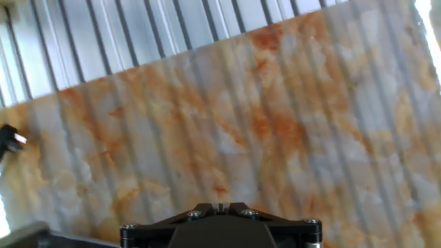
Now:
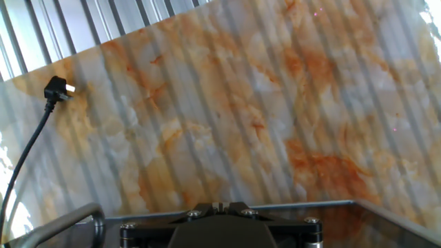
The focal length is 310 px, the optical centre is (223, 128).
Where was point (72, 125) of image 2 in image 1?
[22, 176]
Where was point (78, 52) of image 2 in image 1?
[34, 97]
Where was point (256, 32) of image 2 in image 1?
[224, 89]
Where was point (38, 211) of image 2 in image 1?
out of view
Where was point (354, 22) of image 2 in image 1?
[328, 87]
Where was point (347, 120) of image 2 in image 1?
[315, 190]
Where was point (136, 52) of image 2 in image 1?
[95, 102]
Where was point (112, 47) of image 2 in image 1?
[70, 95]
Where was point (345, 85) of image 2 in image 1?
[314, 152]
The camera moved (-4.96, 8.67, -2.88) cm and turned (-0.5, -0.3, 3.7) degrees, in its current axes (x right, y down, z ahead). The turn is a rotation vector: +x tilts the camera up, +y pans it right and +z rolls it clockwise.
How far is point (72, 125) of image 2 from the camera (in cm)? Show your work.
Match in image 1: (22, 176)
Lens distortion: small
Without the rotation = (22, 176) rotated by (0.5, 0.3, -3.7) degrees = (28, 186)
Parallax in y = 186 - 125 = 61 px
Pixels from centre = 186 - 128 = 58 px
Depth = (focal length * move down - pixels from centre * move ahead) / parallax = (310 * 8.67 - 58 * (-2.88)) / 61 = (2687.7 - (-167.04)) / 61 = 2854.74 / 61 = 46.8 cm
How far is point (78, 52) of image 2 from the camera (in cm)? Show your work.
Match in image 1: (34, 97)
Lens distortion: small
Without the rotation = (34, 97) rotated by (0.5, 0.3, -3.7) degrees = (34, 107)
Parallax in y = 107 - 52 = 55 px
Pixels from centre = 107 - 128 = -21 px
Depth = (focal length * move down - pixels from centre * move ahead) / parallax = (310 * 8.67 - (-21) * (-2.88)) / 55 = (2687.7 - 60.48) / 55 = 2627.22 / 55 = 47.8 cm
